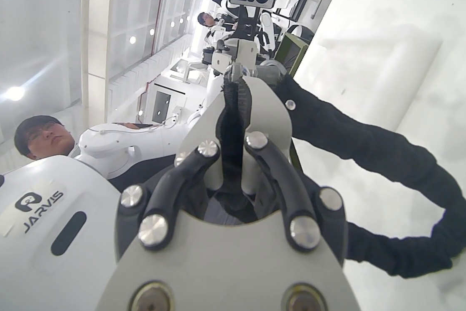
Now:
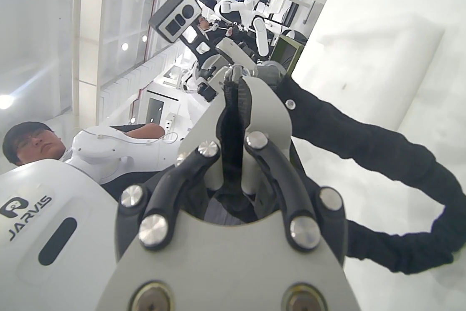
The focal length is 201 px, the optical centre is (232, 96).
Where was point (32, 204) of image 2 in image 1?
[45, 199]
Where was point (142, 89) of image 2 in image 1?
[149, 82]
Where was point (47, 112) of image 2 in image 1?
[57, 104]
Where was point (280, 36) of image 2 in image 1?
[286, 33]
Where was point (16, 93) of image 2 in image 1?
[27, 85]
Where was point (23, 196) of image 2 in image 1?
[37, 191]
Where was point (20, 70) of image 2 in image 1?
[31, 63]
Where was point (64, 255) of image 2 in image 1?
[75, 245]
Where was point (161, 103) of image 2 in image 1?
[168, 96]
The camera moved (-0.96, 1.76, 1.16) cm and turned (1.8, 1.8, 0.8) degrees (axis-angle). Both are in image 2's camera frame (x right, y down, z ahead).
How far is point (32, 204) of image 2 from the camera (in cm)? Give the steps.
Match in image 1: (45, 199)
Lens distortion: too large to triangulate
Estimated depth ≈ 27.4 cm
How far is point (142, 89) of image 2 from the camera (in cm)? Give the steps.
Match in image 1: (149, 82)
Lens distortion: small
Corrected for the turn = (149, 82) rotated by (-1.8, -1.8, -0.8) degrees = (142, 89)
Parallax in x = 142 - 142 = 0 px, too small to triangulate
Estimated depth ≈ 521.1 cm
